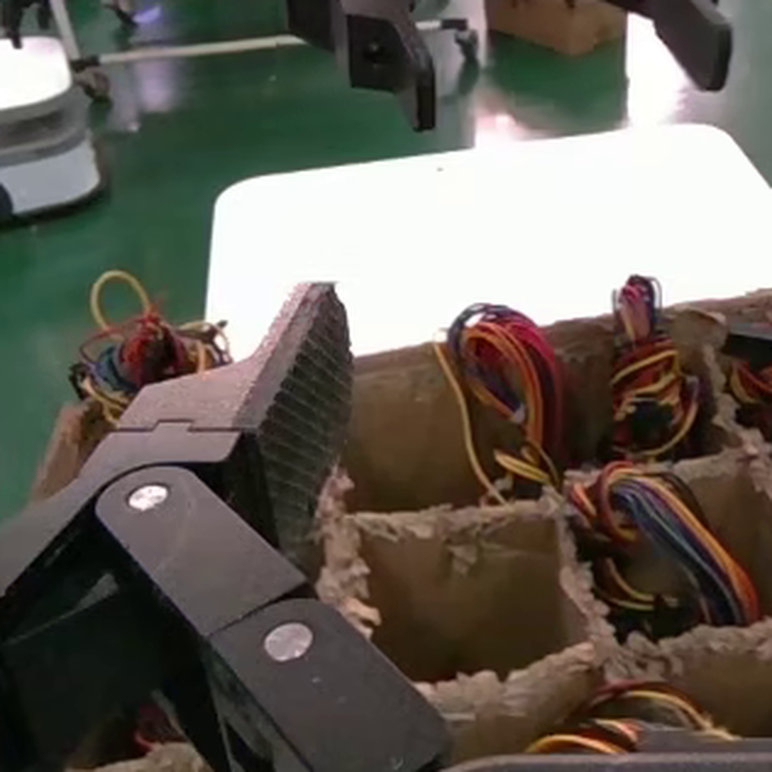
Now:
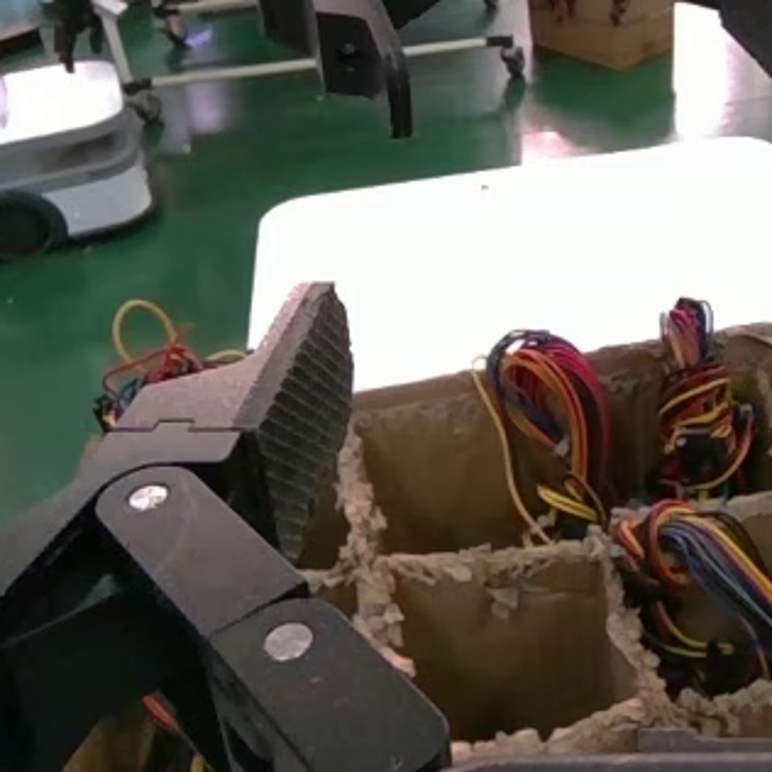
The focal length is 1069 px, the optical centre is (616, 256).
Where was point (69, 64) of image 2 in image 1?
[16, 40]
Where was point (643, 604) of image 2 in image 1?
[594, 559]
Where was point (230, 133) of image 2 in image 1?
[179, 111]
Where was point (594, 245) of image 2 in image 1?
[548, 227]
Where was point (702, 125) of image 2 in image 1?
[654, 112]
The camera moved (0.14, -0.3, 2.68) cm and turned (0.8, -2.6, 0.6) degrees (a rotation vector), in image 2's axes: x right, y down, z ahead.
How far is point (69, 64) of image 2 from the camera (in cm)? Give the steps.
Match in image 1: (16, 40)
Lens distortion: small
Without the rotation = (16, 40) rotated by (-0.8, 2.6, -0.6) degrees = (78, 66)
Shift in x = 78 − 69 = 9 px, too small to triangulate
Depth by eye ≈ 281.0 cm
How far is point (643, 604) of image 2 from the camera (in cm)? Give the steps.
Match in image 1: (594, 559)
Lens distortion: small
Without the rotation = (594, 559) rotated by (-0.8, 2.6, -0.6) degrees = (646, 575)
Shift in y = 575 − 604 = -29 px
Pixels from centre = 575 − 256 = 319 px
Depth = (focal length × move down − pixels from centre × move ahead) / shift = (1069 × (-0.3) − 319 × 2.68) / (-29) = (-320.7 − 854.92) / (-29) = -1175.62 / (-29) = 40.5 cm
